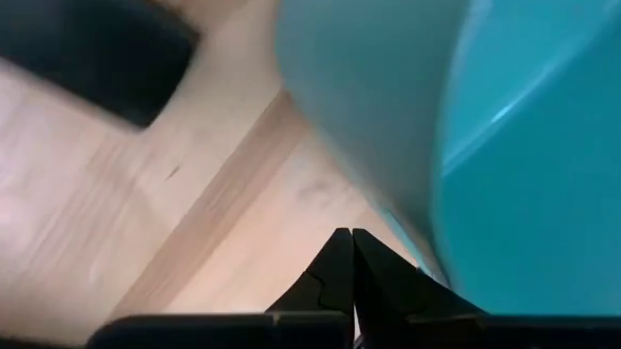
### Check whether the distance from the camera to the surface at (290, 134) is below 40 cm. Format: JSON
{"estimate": true}

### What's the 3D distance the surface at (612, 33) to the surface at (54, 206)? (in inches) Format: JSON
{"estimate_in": 11.4}

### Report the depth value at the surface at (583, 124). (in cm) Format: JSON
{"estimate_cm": 18.2}

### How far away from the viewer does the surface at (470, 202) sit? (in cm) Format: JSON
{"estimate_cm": 19.0}

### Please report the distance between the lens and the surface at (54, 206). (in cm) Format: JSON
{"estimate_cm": 14.1}

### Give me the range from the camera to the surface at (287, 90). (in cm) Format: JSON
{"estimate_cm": 15.9}

